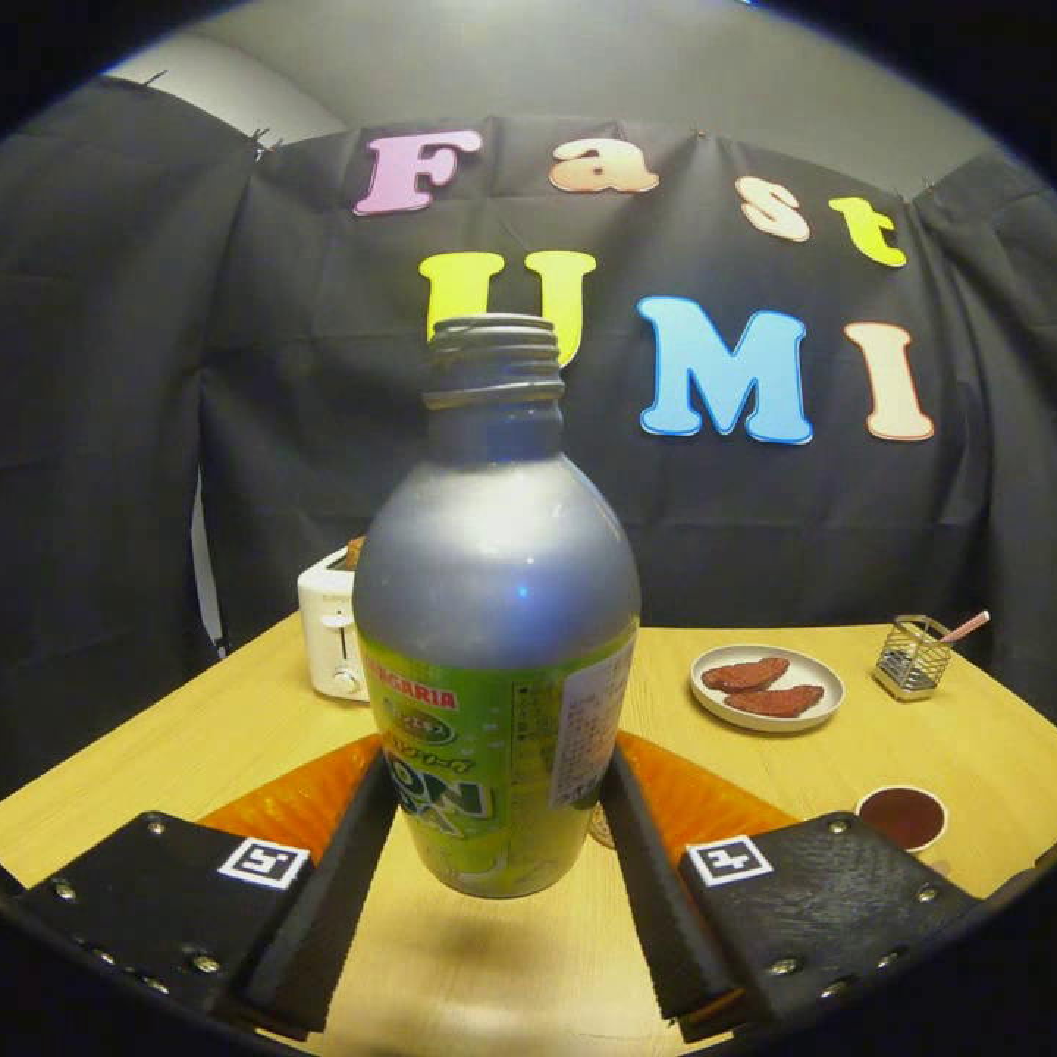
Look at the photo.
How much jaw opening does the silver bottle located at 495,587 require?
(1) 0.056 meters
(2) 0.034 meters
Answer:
1
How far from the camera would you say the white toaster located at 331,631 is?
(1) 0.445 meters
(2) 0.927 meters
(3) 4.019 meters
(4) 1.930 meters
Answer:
1
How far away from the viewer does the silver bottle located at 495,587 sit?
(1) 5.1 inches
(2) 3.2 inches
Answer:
2
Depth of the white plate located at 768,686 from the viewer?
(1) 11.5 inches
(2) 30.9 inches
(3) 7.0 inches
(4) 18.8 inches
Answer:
4
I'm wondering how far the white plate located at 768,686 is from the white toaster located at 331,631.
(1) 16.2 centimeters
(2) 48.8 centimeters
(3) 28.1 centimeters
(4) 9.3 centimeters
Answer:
2
